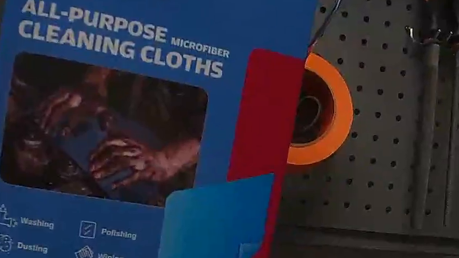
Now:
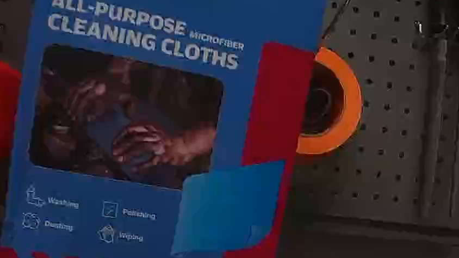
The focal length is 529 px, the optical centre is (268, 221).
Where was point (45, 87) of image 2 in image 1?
[17, 99]
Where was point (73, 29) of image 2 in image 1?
[45, 36]
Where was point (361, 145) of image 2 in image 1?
[352, 154]
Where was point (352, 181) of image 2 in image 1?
[343, 191]
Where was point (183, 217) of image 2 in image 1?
[165, 236]
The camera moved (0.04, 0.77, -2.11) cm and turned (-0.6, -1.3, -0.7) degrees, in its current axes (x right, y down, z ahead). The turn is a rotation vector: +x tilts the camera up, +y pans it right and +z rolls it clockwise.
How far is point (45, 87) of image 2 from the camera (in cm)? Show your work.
Same point in image 1: (17, 99)
Lens distortion: too large to triangulate
Depth ≈ 30.9 cm
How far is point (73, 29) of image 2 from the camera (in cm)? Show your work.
Same point in image 1: (45, 36)
Lens distortion: too large to triangulate
Depth ≈ 30.6 cm
